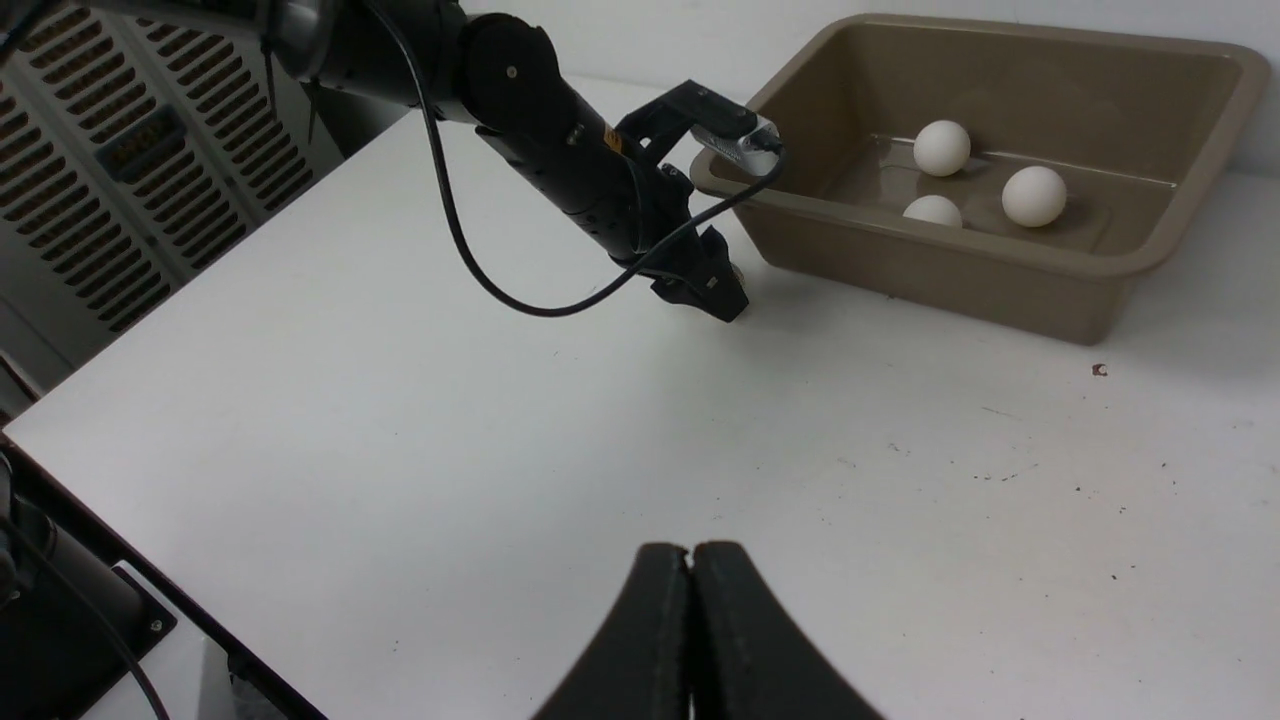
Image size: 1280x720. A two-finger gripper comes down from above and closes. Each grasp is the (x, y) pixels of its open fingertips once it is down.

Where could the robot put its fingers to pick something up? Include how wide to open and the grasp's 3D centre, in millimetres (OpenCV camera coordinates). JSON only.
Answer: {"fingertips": [[983, 198], [1085, 232]], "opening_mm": 76, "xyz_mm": [254, -110, 621]}

